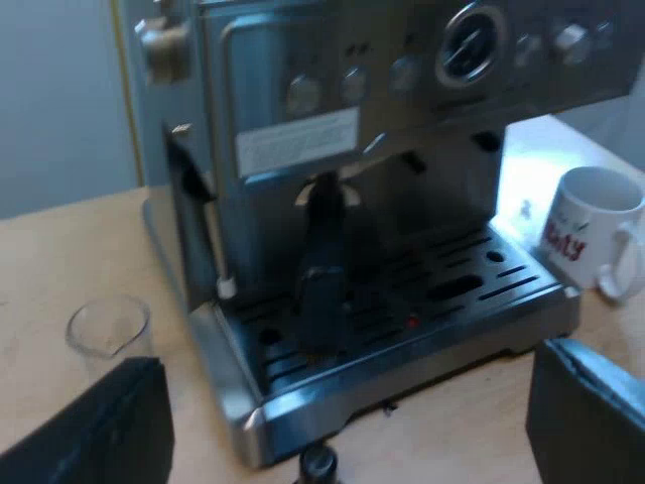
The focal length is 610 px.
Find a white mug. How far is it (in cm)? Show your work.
Location: (603, 219)
Opposite edges: (584, 287), (621, 174)
Span in pixels = sqrt((621 - 584)^2 + (287 - 174)^2) = 119 px
Actual span: about 11.7 cm
Distance = focal length * actual span / span in pixels = 610 * 11.7 / 119 = 60.0 cm
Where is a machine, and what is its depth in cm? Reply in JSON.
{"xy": [320, 136], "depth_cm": 33.1}
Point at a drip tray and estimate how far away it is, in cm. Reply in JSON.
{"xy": [437, 294], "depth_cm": 52.7}
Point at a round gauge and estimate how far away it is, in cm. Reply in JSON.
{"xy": [476, 35], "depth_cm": 34.2}
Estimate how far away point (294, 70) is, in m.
0.301
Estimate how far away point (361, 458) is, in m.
0.465
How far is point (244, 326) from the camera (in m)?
0.489
